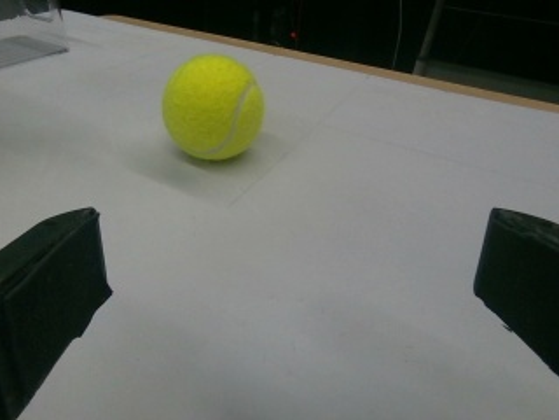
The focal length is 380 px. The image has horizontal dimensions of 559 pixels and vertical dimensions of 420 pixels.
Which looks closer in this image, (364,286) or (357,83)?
(364,286)

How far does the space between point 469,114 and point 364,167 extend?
6.03 inches

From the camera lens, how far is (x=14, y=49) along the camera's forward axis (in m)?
0.38

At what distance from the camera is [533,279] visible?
0.08m

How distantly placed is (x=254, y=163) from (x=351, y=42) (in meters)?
1.54

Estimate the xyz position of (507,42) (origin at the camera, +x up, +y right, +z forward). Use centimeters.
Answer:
(56.6, 77.1, 132.6)

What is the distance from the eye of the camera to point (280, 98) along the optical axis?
13.84 inches

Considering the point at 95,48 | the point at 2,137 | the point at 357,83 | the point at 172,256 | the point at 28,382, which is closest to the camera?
the point at 28,382

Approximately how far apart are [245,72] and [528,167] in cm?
21.6

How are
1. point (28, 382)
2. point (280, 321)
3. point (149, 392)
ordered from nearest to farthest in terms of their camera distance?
1. point (28, 382)
2. point (149, 392)
3. point (280, 321)

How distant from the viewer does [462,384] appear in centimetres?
14.5

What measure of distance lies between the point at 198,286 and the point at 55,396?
67mm

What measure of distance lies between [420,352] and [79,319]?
130 millimetres

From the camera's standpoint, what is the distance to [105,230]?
194mm

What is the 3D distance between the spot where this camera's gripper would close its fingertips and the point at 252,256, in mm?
79

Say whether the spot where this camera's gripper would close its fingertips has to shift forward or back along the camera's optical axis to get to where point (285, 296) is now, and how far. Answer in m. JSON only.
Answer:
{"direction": "forward", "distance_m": 0.058}

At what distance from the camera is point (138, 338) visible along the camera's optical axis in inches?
5.76

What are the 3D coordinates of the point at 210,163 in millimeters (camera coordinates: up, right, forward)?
(31, -47, 253)

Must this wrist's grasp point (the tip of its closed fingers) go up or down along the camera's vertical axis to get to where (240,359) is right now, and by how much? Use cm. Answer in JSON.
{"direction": "down", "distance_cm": 4.8}

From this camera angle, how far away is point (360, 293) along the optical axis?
17.6 cm

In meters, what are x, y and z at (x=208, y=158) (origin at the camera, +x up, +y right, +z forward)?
(0.033, -0.045, 0.240)

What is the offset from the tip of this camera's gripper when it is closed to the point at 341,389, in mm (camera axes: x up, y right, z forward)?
(-56, 20, 26)

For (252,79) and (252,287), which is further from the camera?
(252,79)

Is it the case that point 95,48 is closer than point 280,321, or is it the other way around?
point 280,321

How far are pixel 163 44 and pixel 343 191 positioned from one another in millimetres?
354

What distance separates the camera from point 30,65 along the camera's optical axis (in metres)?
0.38

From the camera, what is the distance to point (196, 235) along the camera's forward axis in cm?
19.6
